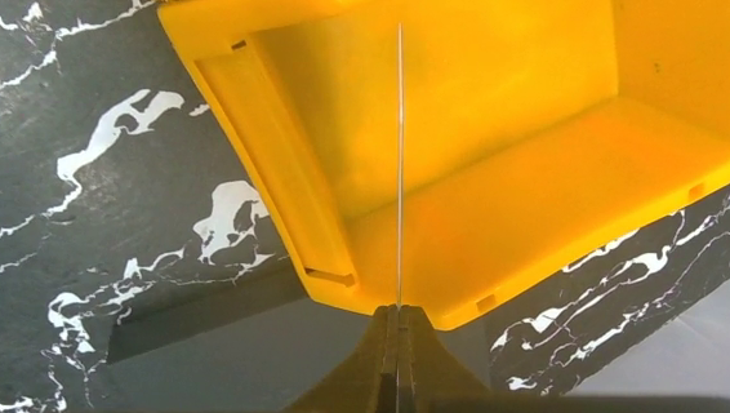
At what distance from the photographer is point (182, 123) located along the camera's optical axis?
0.215 m

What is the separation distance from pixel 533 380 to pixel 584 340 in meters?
0.041

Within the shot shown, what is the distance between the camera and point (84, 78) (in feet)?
0.656

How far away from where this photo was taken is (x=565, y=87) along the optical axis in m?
0.249

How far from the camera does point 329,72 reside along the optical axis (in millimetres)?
218

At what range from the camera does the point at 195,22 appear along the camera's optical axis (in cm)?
16.0

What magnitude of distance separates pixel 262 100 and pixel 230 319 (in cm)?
10.0

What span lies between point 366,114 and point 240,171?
0.182ft

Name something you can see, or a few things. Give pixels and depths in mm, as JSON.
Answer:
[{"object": "thin card", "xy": [400, 161], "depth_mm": 237}, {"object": "orange bin", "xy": [532, 147], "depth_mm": 246}]

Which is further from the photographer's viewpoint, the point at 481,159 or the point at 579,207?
the point at 481,159

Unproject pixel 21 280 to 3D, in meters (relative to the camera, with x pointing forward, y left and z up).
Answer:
(0.224, 0.132, -0.029)

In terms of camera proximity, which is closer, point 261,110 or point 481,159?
point 261,110

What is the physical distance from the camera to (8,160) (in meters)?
0.204

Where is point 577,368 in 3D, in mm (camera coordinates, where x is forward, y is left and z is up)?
(347, -138, -105)

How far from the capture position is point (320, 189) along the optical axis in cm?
19.4

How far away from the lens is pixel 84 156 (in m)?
0.211

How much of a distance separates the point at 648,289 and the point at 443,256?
195 millimetres

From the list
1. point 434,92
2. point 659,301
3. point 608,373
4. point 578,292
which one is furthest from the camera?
point 608,373
